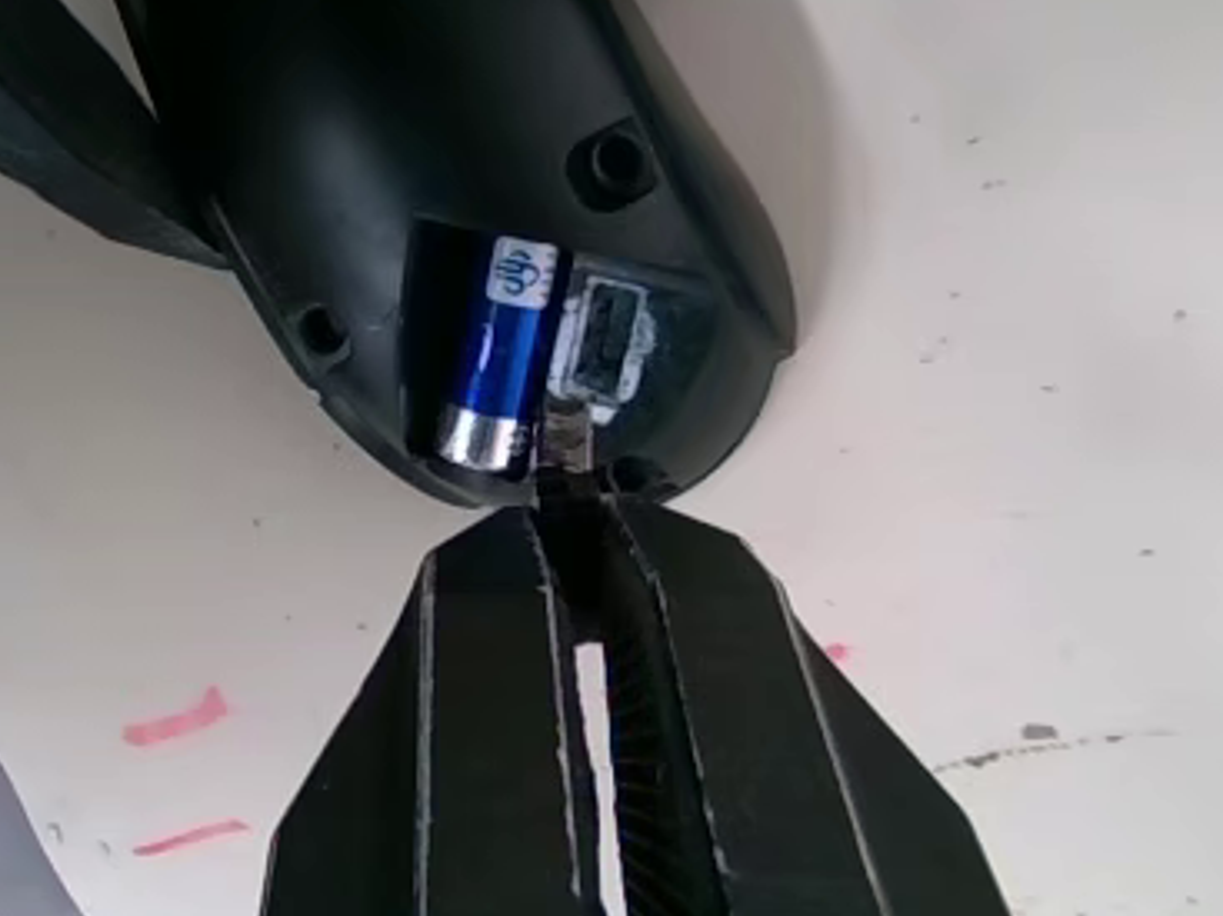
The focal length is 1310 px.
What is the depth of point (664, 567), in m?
0.081
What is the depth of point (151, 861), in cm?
22.5
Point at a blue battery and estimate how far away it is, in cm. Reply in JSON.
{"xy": [488, 421], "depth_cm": 15.9}
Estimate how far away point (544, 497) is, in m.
0.095
